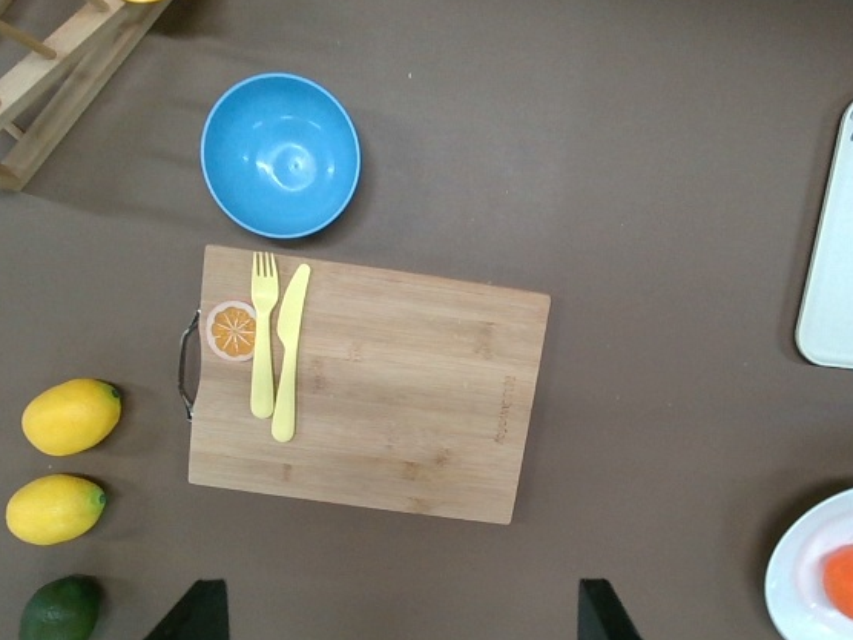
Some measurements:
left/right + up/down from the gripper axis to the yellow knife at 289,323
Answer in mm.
Left 136 mm / up 69 mm
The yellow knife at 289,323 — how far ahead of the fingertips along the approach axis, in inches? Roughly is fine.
About 16 in
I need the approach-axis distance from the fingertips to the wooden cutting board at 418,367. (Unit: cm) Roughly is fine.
About 42 cm
